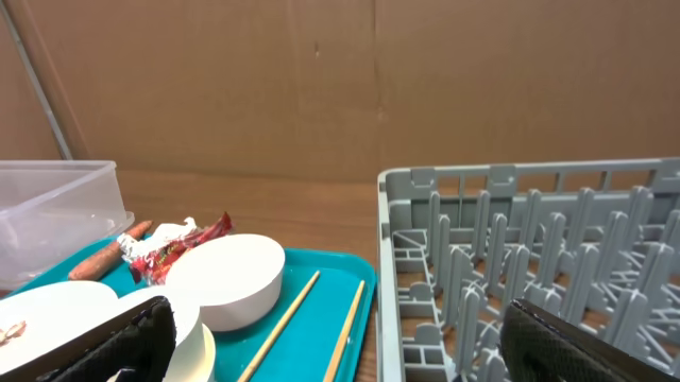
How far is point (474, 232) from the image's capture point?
0.413m

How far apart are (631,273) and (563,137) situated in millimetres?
244

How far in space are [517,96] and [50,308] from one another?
2.154 feet

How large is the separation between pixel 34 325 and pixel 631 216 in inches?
25.17

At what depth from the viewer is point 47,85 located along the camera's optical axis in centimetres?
82.8

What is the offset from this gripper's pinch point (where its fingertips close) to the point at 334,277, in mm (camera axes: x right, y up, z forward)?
(-3, -68, 308)

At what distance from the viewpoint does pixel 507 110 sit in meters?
0.523

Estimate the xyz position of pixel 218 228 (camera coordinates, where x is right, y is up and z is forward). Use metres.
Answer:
(-0.156, -0.051, 0.452)

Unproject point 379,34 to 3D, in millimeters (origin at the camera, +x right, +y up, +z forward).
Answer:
(67, 242, 535)

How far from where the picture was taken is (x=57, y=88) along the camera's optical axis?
0.821 meters

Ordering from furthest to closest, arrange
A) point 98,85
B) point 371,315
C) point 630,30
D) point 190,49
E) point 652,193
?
point 98,85 → point 190,49 → point 630,30 → point 652,193 → point 371,315

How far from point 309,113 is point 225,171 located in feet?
0.821

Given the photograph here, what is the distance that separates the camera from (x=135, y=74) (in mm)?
723

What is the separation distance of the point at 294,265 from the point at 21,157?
86.9 centimetres

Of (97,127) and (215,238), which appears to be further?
(97,127)

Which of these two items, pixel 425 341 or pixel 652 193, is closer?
pixel 425 341

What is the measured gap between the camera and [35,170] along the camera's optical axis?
0.585 metres

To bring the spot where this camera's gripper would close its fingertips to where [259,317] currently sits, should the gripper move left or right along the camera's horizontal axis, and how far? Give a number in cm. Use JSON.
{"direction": "left", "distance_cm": 7.6}

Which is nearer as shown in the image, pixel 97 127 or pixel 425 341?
pixel 425 341

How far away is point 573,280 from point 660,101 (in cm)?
35.3

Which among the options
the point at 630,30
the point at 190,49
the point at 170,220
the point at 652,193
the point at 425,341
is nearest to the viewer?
the point at 425,341

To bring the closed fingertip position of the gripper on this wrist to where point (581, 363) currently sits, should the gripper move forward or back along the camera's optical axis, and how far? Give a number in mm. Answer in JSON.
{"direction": "back", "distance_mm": 30}

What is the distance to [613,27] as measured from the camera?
444mm

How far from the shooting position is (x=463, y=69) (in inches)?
20.41

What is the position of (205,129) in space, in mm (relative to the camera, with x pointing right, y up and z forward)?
(-276, 125, 722)

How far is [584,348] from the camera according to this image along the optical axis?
0.065 meters

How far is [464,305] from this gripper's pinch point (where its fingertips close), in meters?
0.172
